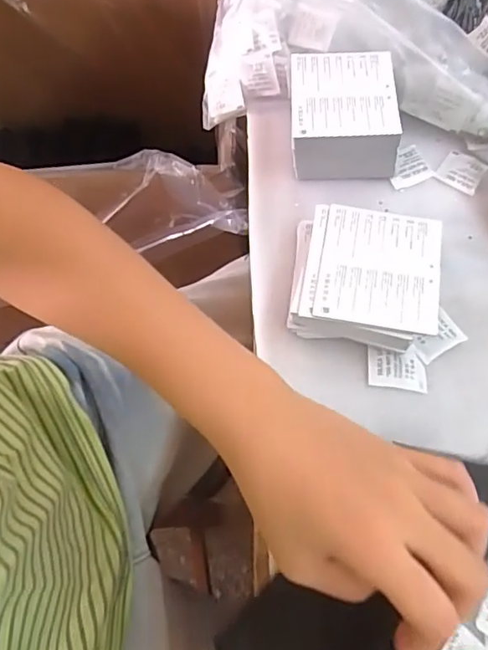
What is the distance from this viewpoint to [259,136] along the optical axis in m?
0.507

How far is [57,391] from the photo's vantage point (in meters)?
0.461

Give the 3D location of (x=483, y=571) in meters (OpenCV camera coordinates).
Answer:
(0.105, 0.106, 0.249)

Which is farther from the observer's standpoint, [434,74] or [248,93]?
[248,93]

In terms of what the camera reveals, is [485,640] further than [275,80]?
No

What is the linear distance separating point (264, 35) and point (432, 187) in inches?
8.39

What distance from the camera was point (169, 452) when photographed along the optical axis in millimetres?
510

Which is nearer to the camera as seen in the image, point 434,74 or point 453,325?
point 453,325

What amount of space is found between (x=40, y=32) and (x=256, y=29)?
73.4cm

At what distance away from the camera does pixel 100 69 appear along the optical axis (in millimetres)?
1101

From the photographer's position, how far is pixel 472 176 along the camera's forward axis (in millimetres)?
474

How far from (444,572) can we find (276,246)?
28.5cm

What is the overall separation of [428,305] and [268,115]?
0.253 m

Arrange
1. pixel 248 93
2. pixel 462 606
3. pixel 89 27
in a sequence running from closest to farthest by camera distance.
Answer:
1. pixel 462 606
2. pixel 248 93
3. pixel 89 27

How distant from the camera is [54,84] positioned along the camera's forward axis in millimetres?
1137

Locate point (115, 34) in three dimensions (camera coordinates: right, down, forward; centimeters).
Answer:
(-25.0, -56.8, 103.7)

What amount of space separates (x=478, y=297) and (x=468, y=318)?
0.076 ft

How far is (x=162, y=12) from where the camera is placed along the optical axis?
0.992 metres

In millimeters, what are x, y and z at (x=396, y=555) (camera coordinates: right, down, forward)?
(66, 97, 247)

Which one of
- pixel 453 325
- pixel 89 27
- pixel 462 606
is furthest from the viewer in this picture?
pixel 89 27

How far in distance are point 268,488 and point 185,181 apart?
507mm

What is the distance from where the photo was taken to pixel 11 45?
3.450 feet

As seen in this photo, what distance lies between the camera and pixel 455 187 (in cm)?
47.3
